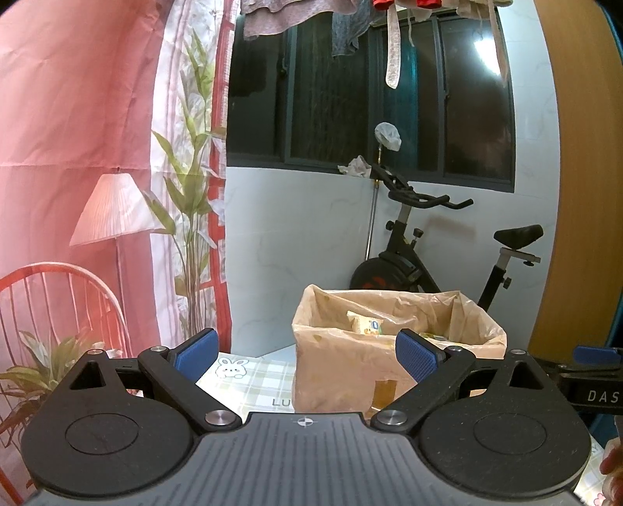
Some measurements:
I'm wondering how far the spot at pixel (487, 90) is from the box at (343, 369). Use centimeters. The distance is about 177.6 centimeters.
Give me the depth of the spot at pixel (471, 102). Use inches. Somewhere near 53.0 inches.
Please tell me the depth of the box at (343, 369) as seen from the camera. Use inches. Close to 13.6 inches.
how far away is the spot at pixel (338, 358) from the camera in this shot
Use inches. Its depth is about 13.5 inches.
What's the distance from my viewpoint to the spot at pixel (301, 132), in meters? Maybe 1.596 meters.
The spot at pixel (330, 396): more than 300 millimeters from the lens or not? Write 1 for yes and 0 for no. 1
